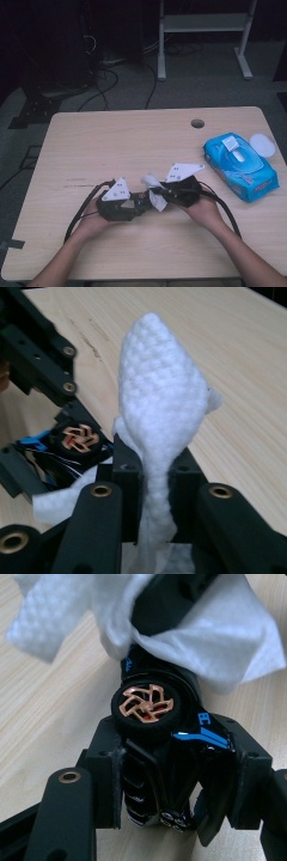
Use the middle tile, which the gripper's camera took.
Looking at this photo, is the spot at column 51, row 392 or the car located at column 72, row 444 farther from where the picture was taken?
spot at column 51, row 392

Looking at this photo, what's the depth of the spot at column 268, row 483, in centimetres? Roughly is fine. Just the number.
20

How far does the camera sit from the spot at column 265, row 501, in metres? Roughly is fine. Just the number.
0.19

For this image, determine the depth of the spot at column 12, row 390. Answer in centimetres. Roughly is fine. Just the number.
23

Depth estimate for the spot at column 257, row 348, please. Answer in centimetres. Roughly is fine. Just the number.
34

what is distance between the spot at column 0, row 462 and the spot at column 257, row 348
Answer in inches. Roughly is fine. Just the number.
13

